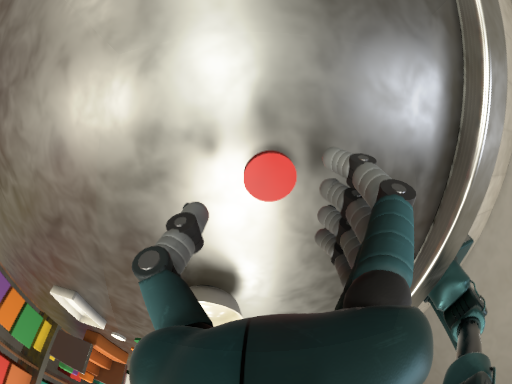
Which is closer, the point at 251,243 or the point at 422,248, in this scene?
the point at 251,243

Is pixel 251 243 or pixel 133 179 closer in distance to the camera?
pixel 133 179

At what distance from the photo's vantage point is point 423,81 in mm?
154

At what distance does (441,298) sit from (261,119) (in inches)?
28.63

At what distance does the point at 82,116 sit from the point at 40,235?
302mm

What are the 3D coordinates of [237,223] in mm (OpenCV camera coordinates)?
(-21, 36, 230)

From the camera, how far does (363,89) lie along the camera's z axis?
16.3 cm

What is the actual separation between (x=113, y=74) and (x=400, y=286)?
0.244 m

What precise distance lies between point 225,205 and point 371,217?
169mm

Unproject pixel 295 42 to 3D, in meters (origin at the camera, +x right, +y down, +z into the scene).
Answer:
(0.035, -0.131, 0.142)

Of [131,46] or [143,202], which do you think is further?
[143,202]

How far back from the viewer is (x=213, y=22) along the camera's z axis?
0.130 metres

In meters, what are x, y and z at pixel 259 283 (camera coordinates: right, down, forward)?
(0.005, 0.139, 0.288)

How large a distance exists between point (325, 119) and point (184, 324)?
0.625 feet

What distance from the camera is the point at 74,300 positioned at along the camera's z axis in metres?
0.297

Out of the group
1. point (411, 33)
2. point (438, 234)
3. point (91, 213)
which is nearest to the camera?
point (411, 33)

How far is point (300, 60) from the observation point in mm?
151

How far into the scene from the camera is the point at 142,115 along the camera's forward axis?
165 mm

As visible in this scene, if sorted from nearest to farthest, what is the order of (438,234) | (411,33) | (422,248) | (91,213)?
(411,33), (91,213), (438,234), (422,248)

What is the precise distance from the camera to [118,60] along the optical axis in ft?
0.441

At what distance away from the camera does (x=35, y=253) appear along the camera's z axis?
260 mm

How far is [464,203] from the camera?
18.4 cm

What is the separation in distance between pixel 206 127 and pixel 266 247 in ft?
0.527
